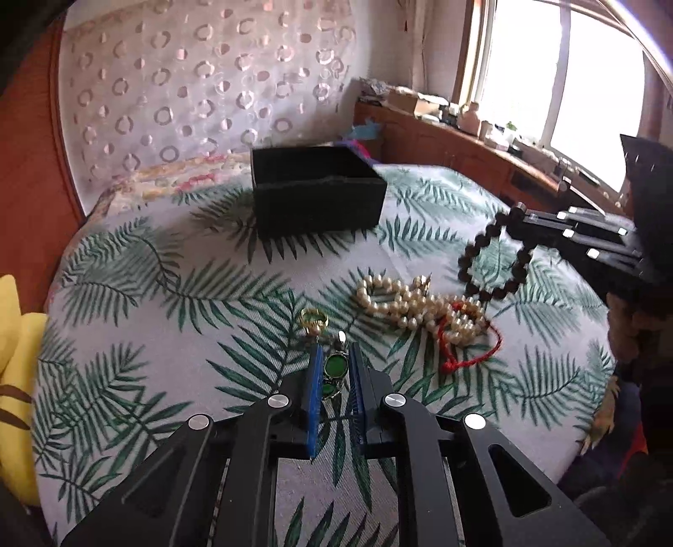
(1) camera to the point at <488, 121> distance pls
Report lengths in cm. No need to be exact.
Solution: 117 cm
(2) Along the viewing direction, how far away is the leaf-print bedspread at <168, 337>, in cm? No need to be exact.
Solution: 16 cm
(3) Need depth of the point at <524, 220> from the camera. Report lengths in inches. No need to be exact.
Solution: 6 in
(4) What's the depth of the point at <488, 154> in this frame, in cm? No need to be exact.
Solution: 108 cm
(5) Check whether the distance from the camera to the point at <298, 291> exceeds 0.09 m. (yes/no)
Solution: yes
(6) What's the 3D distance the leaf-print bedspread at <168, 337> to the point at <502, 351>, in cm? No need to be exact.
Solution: 26 cm
